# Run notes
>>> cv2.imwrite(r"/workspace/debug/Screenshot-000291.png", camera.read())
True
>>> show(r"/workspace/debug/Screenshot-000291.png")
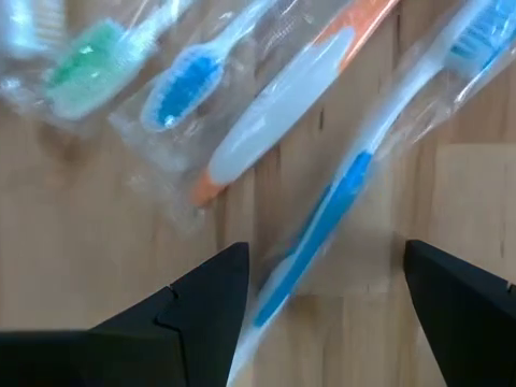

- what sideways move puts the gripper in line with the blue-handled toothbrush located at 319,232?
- Left by 0.2 in
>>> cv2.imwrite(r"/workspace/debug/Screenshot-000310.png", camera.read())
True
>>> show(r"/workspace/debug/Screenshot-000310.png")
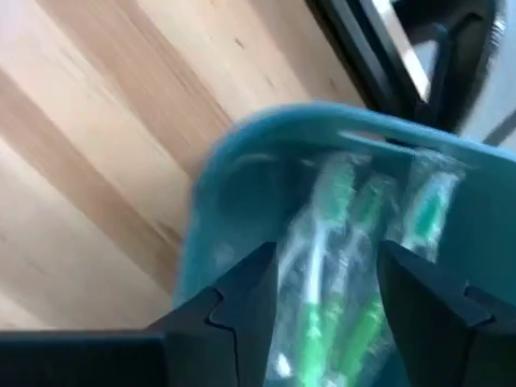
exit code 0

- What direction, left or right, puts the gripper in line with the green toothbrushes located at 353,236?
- Right
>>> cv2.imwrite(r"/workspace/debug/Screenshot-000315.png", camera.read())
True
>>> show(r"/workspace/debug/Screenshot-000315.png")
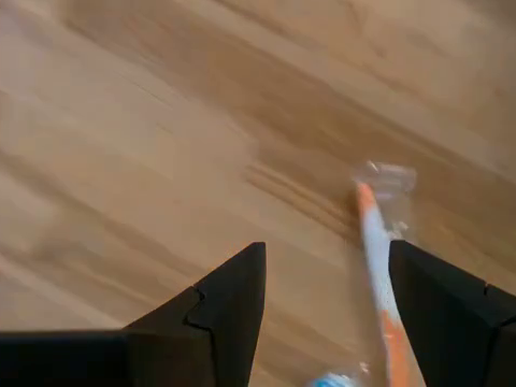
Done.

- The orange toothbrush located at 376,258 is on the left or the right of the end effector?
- Right
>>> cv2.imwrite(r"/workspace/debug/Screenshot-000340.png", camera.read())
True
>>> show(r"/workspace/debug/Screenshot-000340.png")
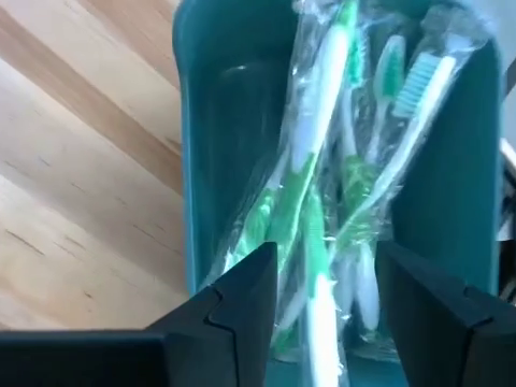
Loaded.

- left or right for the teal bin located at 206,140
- Left
